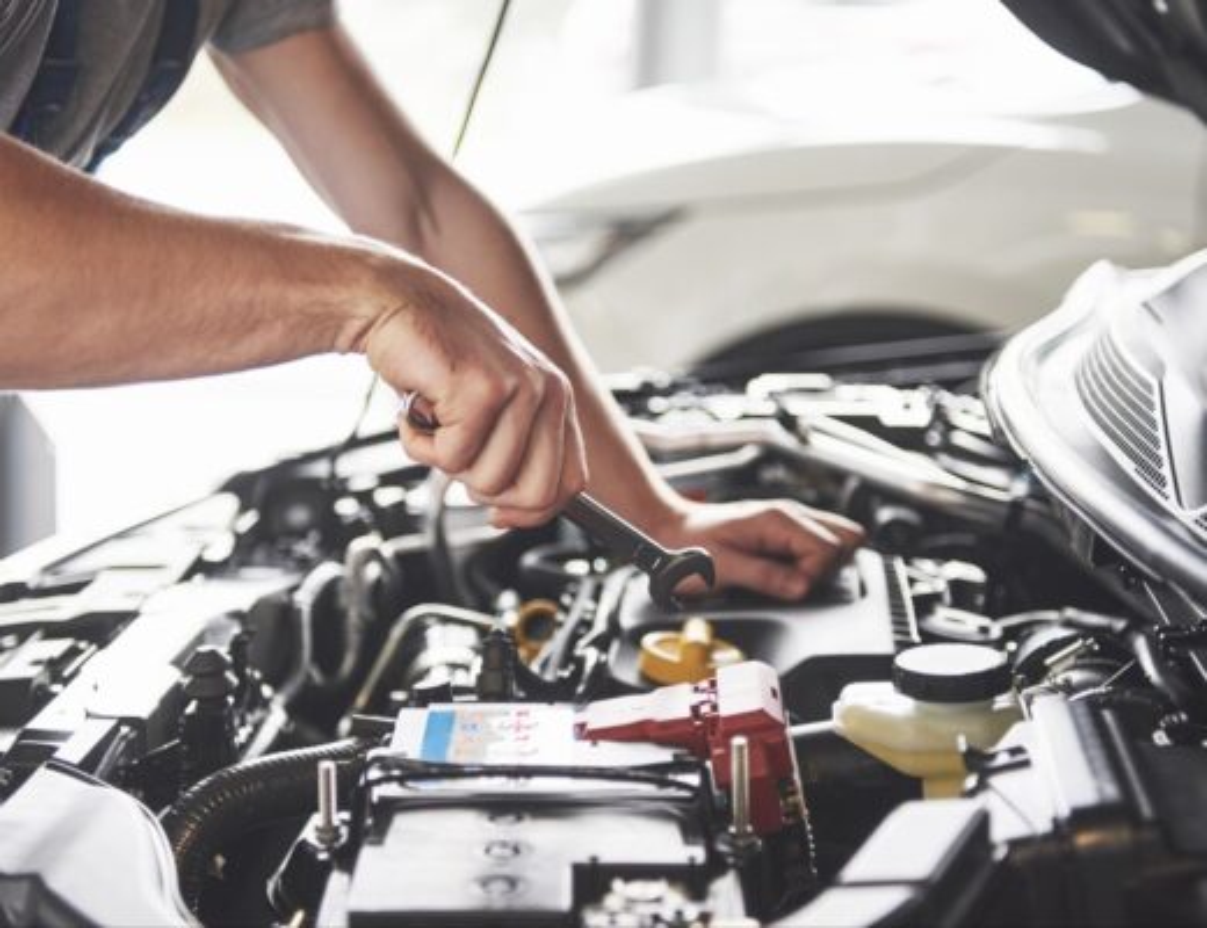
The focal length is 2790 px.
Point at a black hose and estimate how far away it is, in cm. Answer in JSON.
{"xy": [249, 803], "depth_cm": 149.4}
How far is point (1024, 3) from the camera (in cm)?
175.4
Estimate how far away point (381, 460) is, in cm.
218.9
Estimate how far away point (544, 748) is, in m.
1.43
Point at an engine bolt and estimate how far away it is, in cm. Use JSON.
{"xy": [739, 787], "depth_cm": 133.0}
